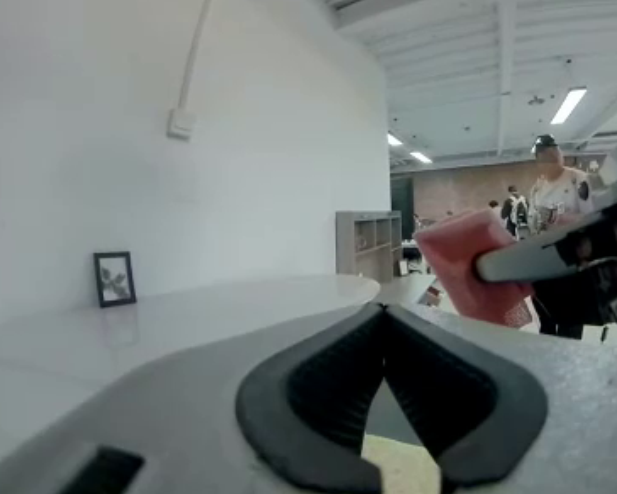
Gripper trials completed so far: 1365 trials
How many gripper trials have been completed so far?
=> 1365 trials
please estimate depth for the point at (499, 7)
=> 98 cm
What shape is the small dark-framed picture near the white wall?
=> The framed picture is rectangular.
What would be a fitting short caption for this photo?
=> Robot gripper's view of a bright indoor workspace
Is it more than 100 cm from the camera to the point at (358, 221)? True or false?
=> true
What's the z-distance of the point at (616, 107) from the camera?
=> 163 cm
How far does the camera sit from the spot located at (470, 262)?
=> 18 cm
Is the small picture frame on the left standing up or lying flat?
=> It is standing upright.
